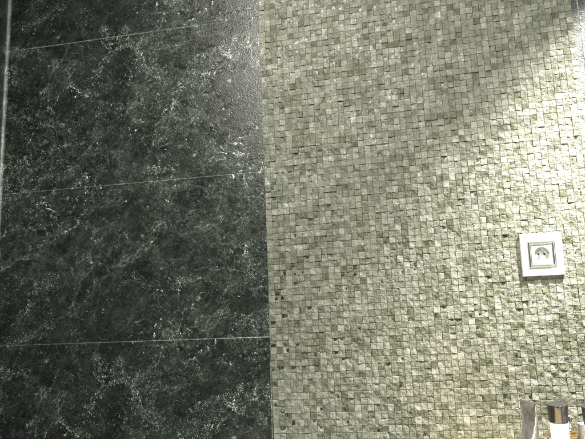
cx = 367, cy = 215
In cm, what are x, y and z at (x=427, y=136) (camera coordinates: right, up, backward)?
(19, 25, -161)

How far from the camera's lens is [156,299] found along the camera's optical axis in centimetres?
170

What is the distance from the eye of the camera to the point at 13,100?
190cm

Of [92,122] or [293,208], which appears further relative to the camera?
[92,122]

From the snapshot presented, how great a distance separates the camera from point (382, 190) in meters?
1.62

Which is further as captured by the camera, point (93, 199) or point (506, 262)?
point (93, 199)

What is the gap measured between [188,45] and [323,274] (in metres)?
0.97

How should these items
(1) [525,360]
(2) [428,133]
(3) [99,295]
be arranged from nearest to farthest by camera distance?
(1) [525,360], (2) [428,133], (3) [99,295]

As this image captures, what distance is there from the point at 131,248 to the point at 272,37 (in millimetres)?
886

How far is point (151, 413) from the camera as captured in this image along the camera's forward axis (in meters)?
1.65

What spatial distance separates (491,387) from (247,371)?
77 centimetres

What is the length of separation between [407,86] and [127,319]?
1238 mm

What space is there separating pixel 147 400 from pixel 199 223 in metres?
0.61

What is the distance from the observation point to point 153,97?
1.80 meters

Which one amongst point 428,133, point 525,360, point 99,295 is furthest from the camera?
point 99,295

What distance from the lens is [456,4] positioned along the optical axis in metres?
1.65

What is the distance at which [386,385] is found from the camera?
60.4 inches

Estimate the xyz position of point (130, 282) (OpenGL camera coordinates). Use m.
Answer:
(-0.82, -0.23, -1.73)

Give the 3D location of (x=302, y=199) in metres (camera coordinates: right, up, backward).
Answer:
(-0.22, 0.05, -1.66)

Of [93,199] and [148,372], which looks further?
[93,199]

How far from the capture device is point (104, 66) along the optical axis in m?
1.85

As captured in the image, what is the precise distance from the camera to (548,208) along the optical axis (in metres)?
1.52

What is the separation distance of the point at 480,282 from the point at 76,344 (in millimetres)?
1393
